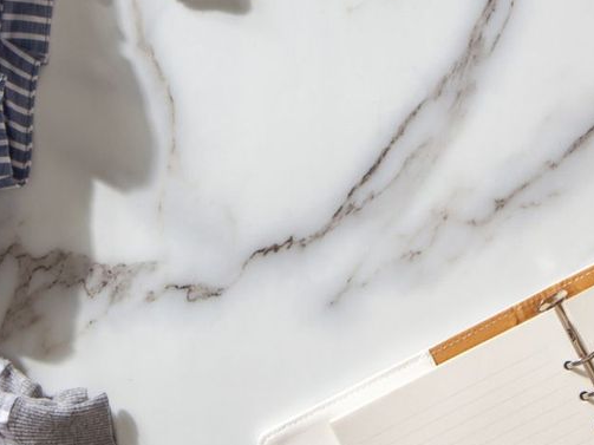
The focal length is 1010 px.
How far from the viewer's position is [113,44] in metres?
0.83

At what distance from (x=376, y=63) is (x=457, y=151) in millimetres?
96

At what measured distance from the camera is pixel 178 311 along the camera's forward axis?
0.83 metres

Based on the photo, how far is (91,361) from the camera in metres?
0.83

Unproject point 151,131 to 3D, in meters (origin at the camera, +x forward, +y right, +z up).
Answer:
(0.82, -0.12, 0.07)

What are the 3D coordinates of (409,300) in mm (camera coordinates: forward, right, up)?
(807, 90, -62)

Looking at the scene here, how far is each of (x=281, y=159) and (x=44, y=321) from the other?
0.23 meters

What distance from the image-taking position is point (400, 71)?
81 centimetres

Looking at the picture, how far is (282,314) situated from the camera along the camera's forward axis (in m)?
0.82

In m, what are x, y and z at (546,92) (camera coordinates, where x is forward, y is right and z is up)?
(0.80, 0.20, 0.10)

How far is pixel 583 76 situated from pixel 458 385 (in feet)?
0.87

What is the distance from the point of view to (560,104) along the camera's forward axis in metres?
0.80

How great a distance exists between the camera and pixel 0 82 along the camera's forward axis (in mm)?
757

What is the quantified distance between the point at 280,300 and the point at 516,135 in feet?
0.76

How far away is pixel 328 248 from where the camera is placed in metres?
0.81

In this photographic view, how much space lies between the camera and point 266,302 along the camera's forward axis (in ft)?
2.69

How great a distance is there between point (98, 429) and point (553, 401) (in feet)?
1.17

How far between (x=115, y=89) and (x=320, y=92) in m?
0.17
